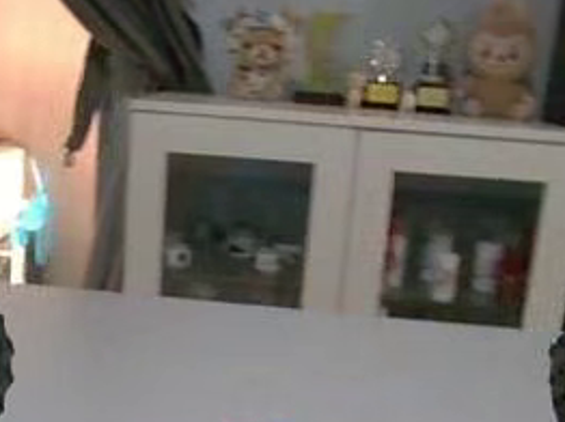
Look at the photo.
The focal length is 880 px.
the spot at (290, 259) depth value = 1350 millimeters.
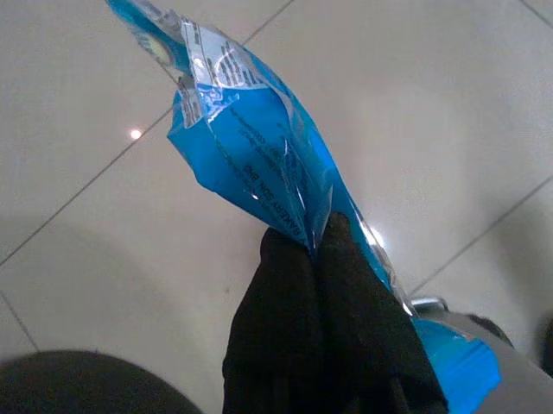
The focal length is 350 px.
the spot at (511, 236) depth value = 548 millimeters.
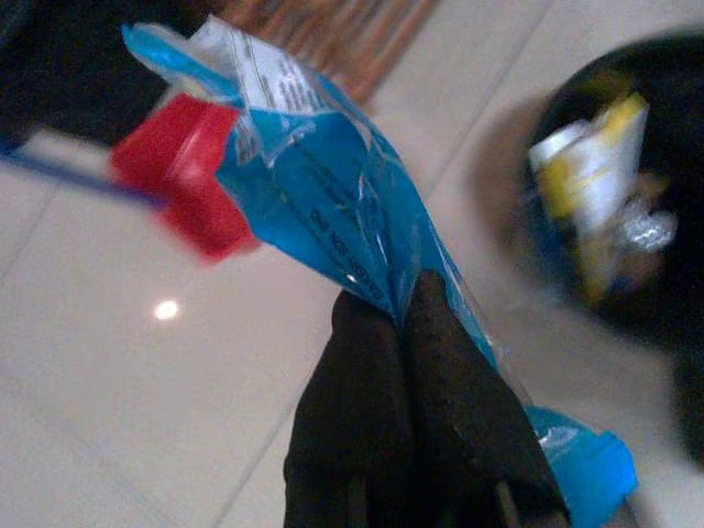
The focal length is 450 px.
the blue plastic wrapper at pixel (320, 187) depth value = 98 millimeters.
